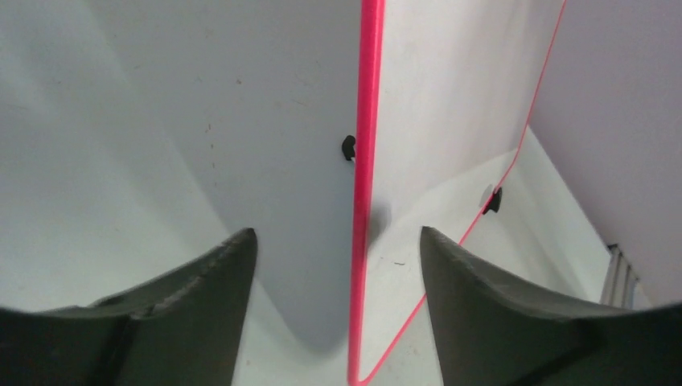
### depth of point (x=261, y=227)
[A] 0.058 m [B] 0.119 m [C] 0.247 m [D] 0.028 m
C

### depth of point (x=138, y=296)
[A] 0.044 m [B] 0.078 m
B

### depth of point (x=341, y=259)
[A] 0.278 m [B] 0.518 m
A

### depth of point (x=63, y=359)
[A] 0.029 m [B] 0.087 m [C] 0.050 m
C

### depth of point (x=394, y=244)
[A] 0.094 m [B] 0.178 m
B

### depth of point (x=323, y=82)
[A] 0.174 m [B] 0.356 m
B

